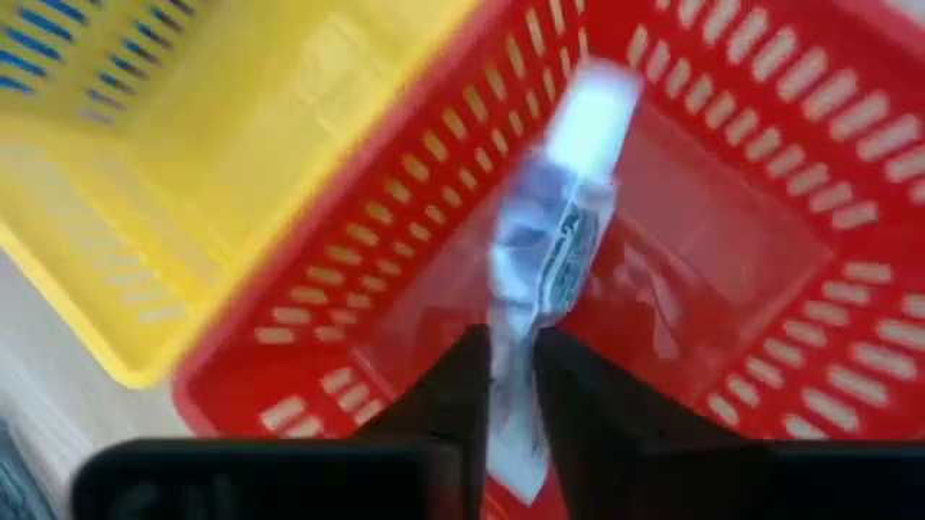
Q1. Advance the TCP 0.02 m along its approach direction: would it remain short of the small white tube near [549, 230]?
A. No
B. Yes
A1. A

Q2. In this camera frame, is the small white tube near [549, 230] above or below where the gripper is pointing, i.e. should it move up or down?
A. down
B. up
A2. B

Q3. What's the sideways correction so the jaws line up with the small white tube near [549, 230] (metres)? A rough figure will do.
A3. right 0.01 m

